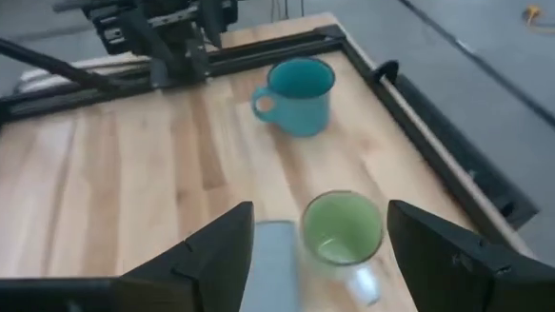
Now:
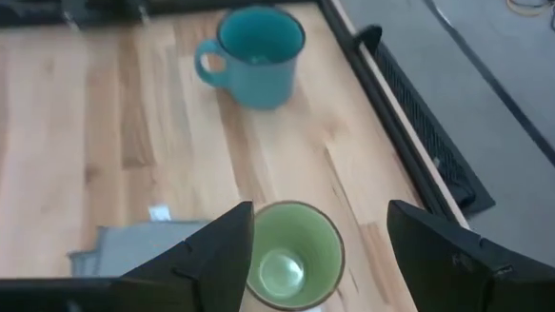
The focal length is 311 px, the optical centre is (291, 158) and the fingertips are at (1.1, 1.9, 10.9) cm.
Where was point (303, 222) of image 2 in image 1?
[348, 209]
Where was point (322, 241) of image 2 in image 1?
[365, 223]
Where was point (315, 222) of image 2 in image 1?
[358, 208]
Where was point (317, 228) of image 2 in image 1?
[360, 213]
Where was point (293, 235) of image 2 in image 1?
[342, 222]
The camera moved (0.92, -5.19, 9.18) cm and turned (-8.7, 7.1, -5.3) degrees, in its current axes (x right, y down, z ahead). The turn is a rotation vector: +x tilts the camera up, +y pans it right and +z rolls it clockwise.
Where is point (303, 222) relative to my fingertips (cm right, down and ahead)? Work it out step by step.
Same point in image 1: (348, 209)
Lens distortion: small
Corrected for the turn = (348, 209) rotated by (8.7, -7.1, 5.3) degrees = (306, 164)
Shift in y = 164 − 222 = -58 px
Pixels from centre = 164 − 158 = 6 px
Depth = (focal length × move down − pixels from centre × move ahead) / shift = (311 × (-5.19) − 6 × 9.18) / (-58) = (-1614.09 − 55.08) / (-58) = -1669.17 / (-58) = 28.8 cm
Right of the camera = (x − centre x) × depth / focal length = (303 − 291) × 28.8 / 311 = 1.1 cm
Down from the camera = (y − centre y) × depth / focal length = (222 − 158) × 28.8 / 311 = 5.9 cm
From the fingertips = (right, down, depth) − fingertips = (1.1, 5.9, 28.8) − (1.1, 1.9, 10.9) = (0.0, 4.0, 17.9) cm
Between the fingers? no
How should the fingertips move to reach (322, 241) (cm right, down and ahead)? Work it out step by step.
Same point in image 1: (365, 223)
Lens distortion: small
Corrected for the turn = (365, 223) rotated by (8.7, -7.1, 5.3) degrees = (320, 179)
Shift in y = 179 − 241 = -62 px
Pixels from centre = 179 − 158 = 21 px
Depth = (focal length × move down − pixels from centre × move ahead) / shift = (311 × (-5.19) − 21 × 9.18) / (-62) = (-1614.09 − 192.78) / (-62) = -1806.87 / (-62) = 29.1 cm
Right of the camera = (x − centre x) × depth / focal length = (322 − 291) × 29.1 / 311 = 2.9 cm
Down from the camera = (y − centre y) × depth / focal length = (241 − 158) × 29.1 / 311 = 7.8 cm
From the fingertips = (right, down, depth) − fingertips = (2.9, 7.8, 29.1) − (1.1, 1.9, 10.9) = (1.8, 5.9, 18.2) cm
Between the fingers? no
